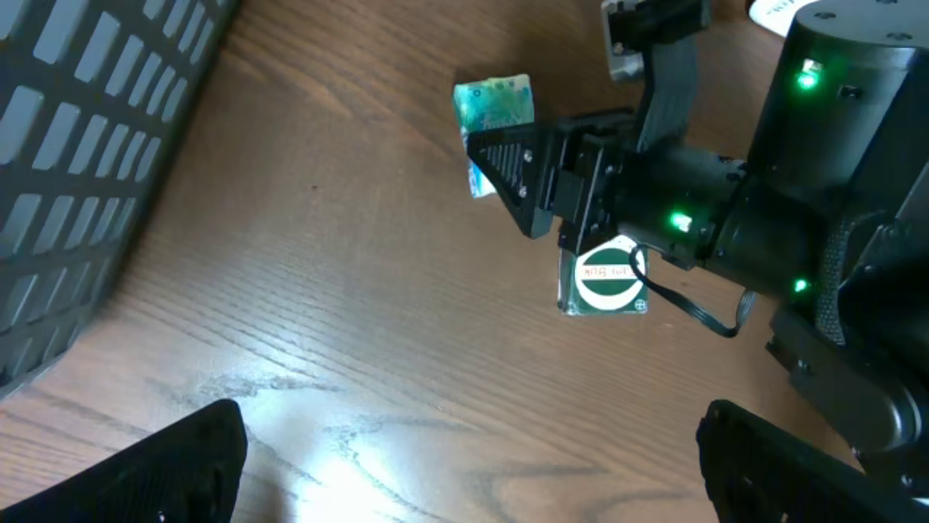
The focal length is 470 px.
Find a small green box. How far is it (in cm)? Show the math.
Position in the image: (601, 289)
Edge pixels: (559, 277), (633, 274)
Size in the image = sqrt((633 - 559)**2 + (277 - 274)**2) = 74 px
Real size ~ 5.5 cm
Depth = focal length * real size / size in the image = 470 * 5.5 / 74 = 34.9 cm
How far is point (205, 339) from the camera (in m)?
0.323
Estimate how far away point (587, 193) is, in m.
0.237
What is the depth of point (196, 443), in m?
0.083
